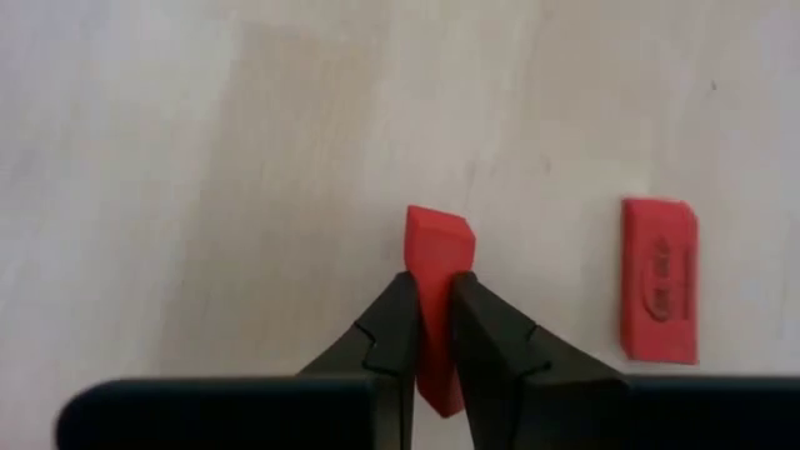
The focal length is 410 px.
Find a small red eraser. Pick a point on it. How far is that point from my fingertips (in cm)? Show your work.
Where the fingertips would meet: at (436, 293), depth ≈ 10.9 cm
Small red eraser: at (659, 220), depth ≈ 12.1 cm
Forward = object depth − fingertip depth = 12.1 − 10.9 = 1.2 cm
Right of the fingertips ≈ 6.8 cm
Down from the fingertips ≈ -1.9 cm
Straight-line distance = √(forward² + right² + down²) = √(1.2² + 6.8² + (-1.9)²) = 7.2 cm
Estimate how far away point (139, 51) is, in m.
0.131
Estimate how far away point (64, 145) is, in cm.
12.7
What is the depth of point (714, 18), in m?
0.136
